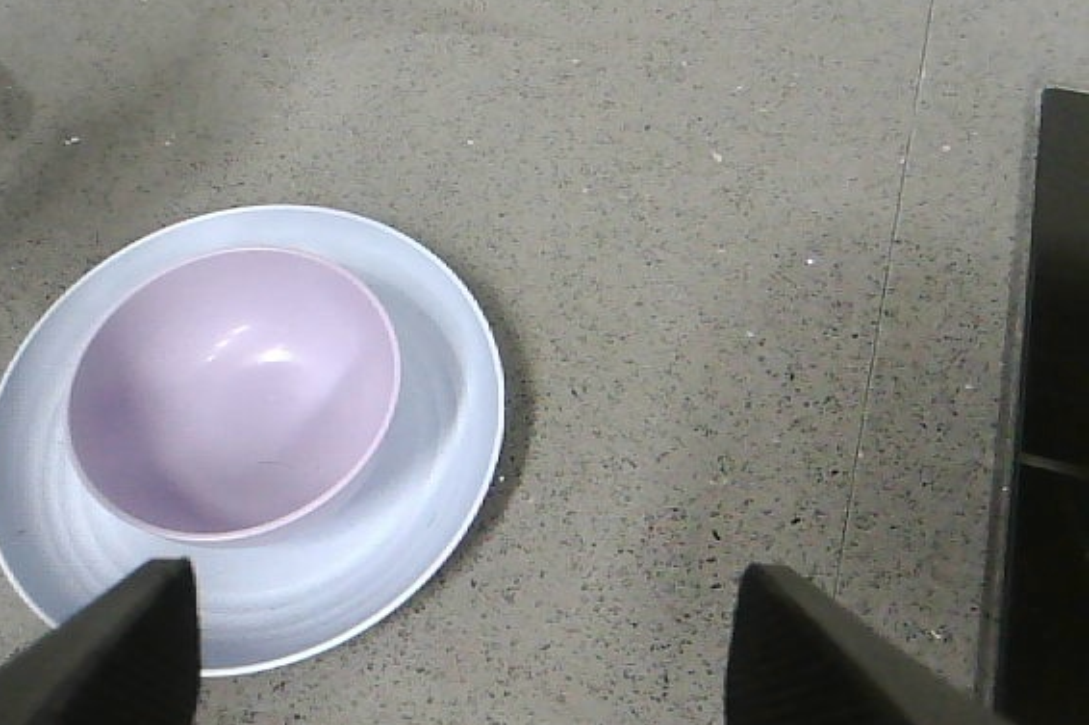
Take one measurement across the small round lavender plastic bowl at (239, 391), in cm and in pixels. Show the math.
Physical size ≈ 13.0 cm
Edges: (78, 472), (388, 317)
Size in the image = √((388 - 78)² + (472 - 317)²) = 347 px
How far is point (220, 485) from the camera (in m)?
0.401
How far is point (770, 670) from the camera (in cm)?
10.7
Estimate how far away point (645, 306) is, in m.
0.447
